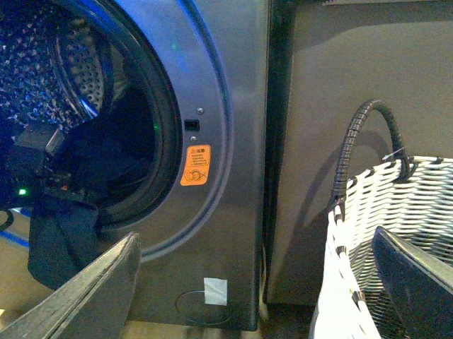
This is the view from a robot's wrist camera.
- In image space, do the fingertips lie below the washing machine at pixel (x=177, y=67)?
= yes
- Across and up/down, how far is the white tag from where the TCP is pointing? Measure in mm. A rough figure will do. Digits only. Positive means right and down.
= [-28, 360]
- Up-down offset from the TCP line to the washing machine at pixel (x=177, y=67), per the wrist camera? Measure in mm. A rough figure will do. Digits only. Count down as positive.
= -15
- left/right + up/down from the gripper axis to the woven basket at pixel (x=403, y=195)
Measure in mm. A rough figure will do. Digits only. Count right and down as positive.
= [217, 134]
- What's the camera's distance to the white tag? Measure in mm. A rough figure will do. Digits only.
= 502
